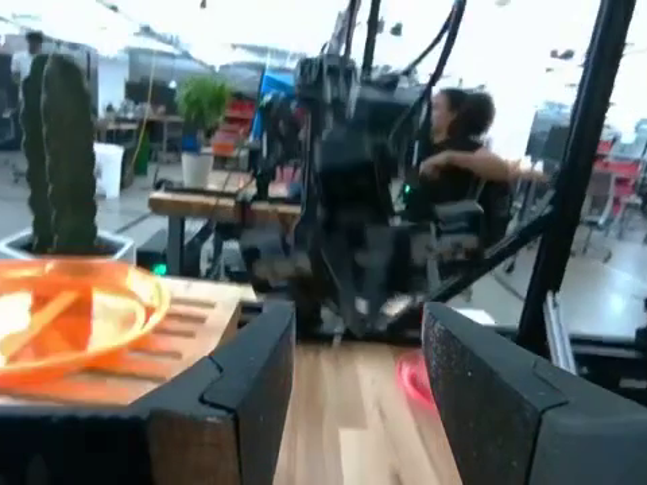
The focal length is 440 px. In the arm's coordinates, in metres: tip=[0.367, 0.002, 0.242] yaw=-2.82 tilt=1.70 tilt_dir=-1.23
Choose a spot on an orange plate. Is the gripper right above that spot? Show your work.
Orange plate: at (27, 317)
Going straight down, the gripper lands: below the picture
Error right in the picture ≈ -0.186 m
Error up in the picture ≈ 0.146 m
Picture right, in the arm's axes = (cos(yaw), sin(yaw)) = (cos(-2.82), sin(-2.82)) = (-0.949, -0.316)
Picture up, in the arm's axes = (-sin(yaw), cos(yaw)) = (0.316, -0.949)
Move = error right * picture right + error up * picture up = -0.186 * (-0.949, -0.316) + 0.146 * (0.316, -0.949) = (0.223, -0.080) m
Target = tip + move = (0.367, 0.002) + (0.223, -0.080) = (0.590, -0.078) m
Length of the move = sqrt(0.223^2 + (-0.080)^2) = 0.237 m
Lined up (within 0.02 m)? 0.237 >= 0.02, so no
